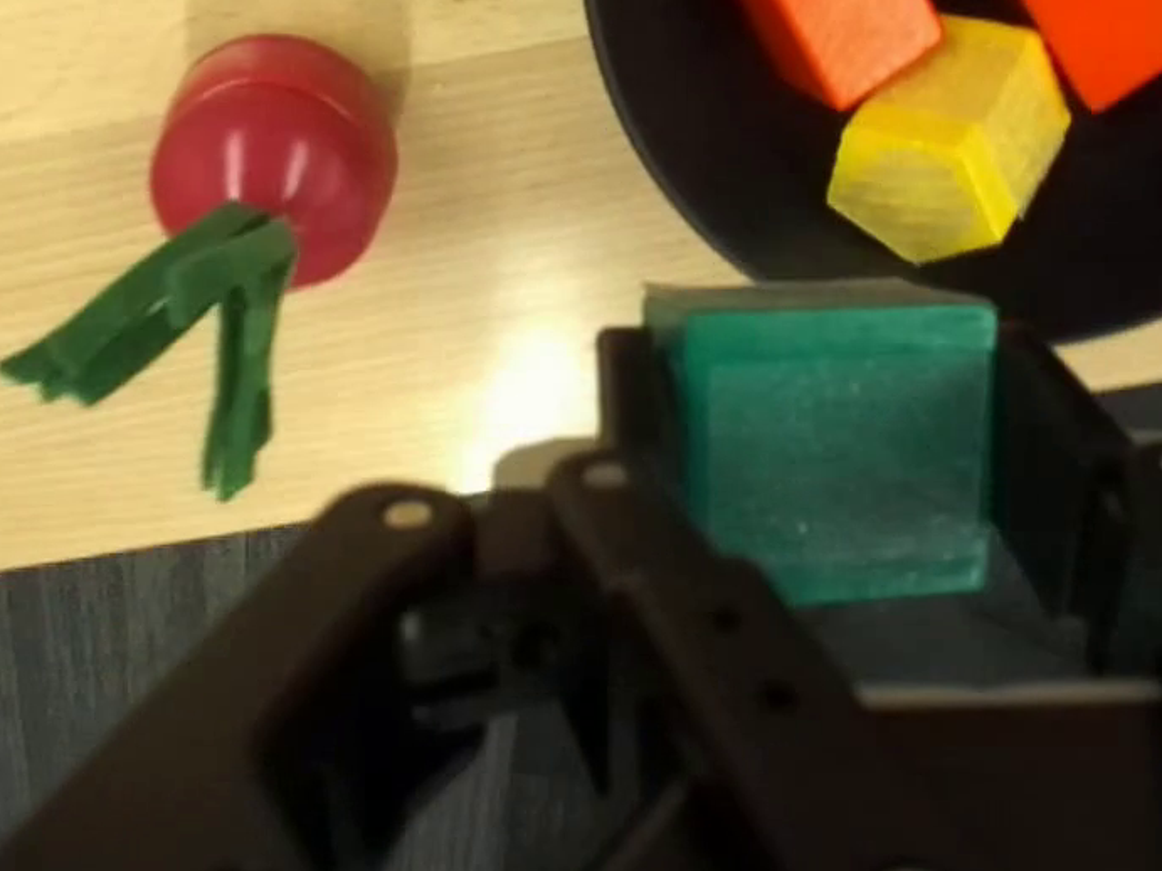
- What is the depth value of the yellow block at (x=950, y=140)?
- The depth is 23.9 centimeters.
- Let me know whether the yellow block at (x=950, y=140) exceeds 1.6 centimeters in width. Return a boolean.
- true
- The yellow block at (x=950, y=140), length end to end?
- I'd guess 5.3 centimeters.
